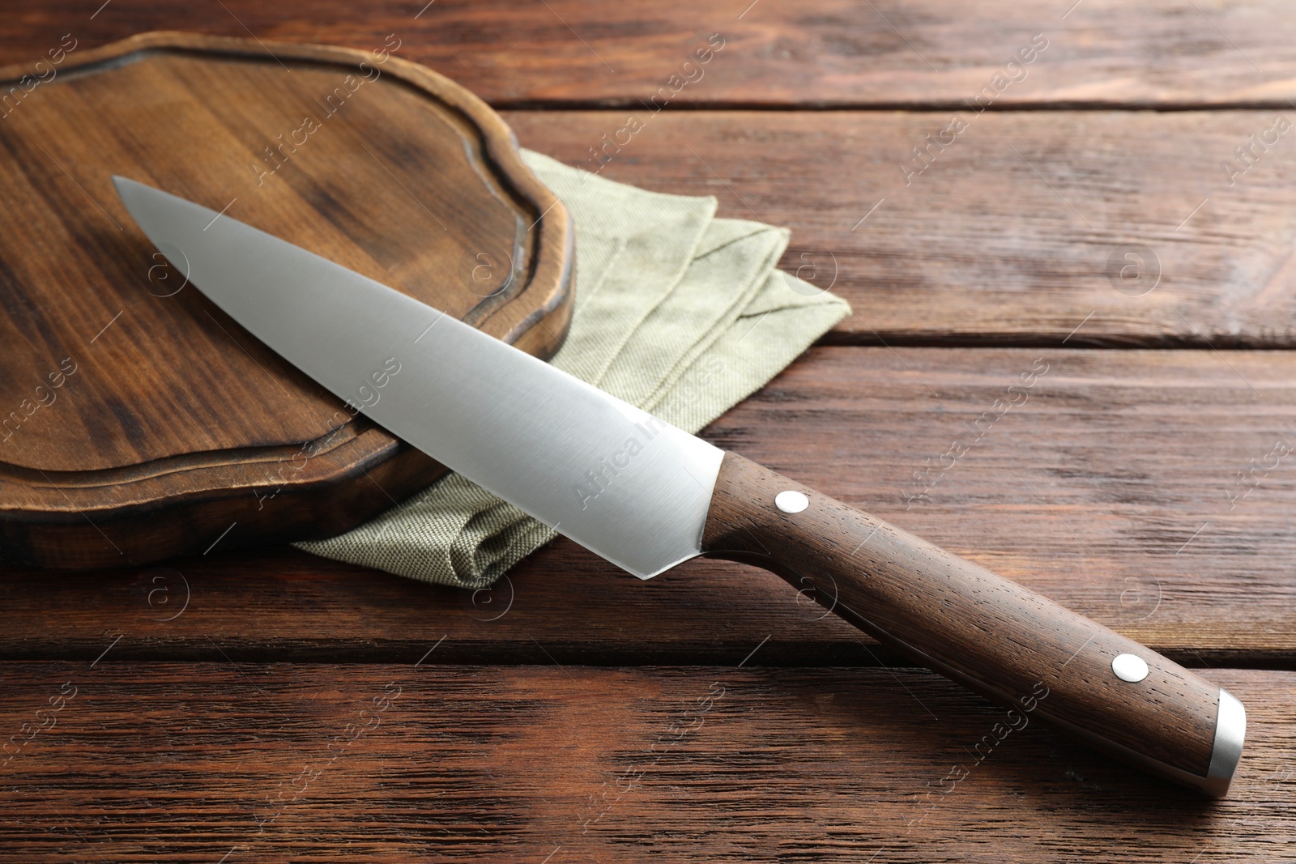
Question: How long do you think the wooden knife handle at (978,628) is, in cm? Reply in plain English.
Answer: Probably 12.2 cm.

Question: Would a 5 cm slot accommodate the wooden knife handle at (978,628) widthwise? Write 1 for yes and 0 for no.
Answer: 1

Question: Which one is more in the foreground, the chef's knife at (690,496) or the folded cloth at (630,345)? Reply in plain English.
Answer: I'd say the chef's knife.

